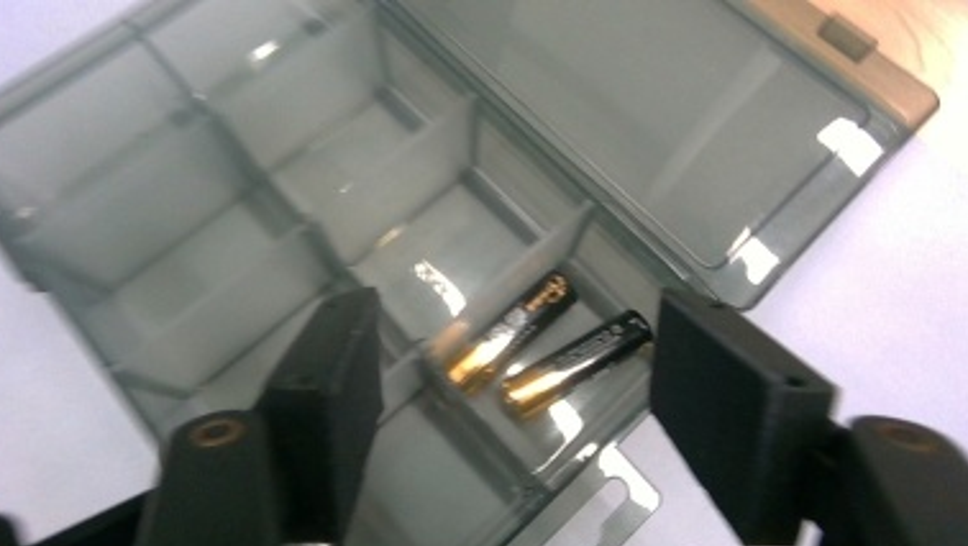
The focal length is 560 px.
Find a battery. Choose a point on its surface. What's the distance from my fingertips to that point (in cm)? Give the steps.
Where the fingertips would meet: pixel (509, 339), depth ≈ 11.2 cm
Battery: pixel (608, 344), depth ≈ 17.4 cm
Forward = object depth − fingertip depth = 17.4 − 11.2 = 6.2 cm
Right of the fingertips ≈ 3.6 cm
Down from the fingertips ≈ 0.5 cm
Distance = √(forward² + right² + down²) = √(6.2² + 3.6² + 0.5²) = 7.2 cm
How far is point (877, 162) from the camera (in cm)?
20.0
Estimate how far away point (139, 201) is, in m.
0.168
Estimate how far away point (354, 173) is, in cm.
20.3
